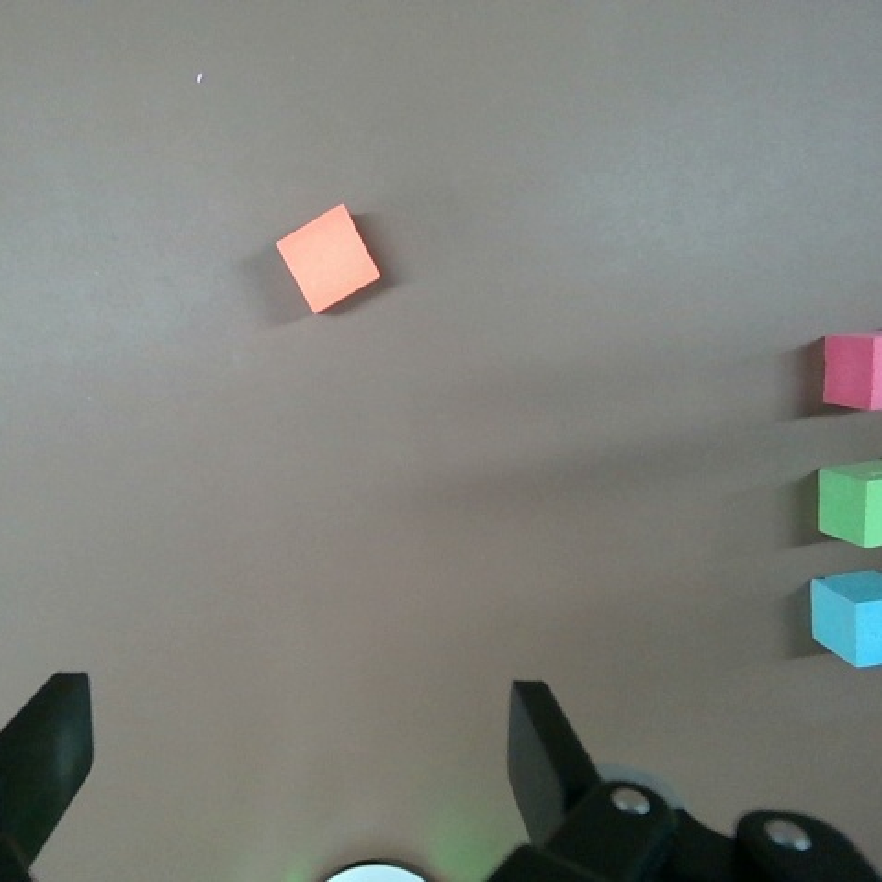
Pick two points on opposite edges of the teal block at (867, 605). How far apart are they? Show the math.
Actual span ≈ 8.5 cm
Opposite edges: (867, 572), (867, 666)
Span in pixels = 666 − 572 = 94 px
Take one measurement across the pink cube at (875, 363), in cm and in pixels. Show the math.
Actual span ≈ 6.2 cm
Opposite edges: (875, 331), (875, 408)
Span in pixels = 408 − 331 = 77 px
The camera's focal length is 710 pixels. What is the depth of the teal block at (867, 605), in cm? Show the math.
Depth = focal length × actual span ÷ span in pixels = 710 × 8.5 ÷ 94 = 64.2 cm
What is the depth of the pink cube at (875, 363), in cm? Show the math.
Depth = focal length × actual span ÷ span in pixels = 710 × 6.2 ÷ 77 = 57.2 cm
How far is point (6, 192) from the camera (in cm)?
59.0
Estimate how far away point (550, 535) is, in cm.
65.0
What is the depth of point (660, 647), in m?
0.672
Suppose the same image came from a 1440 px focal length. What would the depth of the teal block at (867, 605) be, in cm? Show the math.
Depth = focal length × actual span ÷ span in pixels = 1440 × 8.5 ÷ 94 = 130.2 cm
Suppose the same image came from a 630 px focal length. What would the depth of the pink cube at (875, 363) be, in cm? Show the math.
Depth = focal length × actual span ÷ span in pixels = 630 × 6.2 ÷ 77 = 50.7 cm
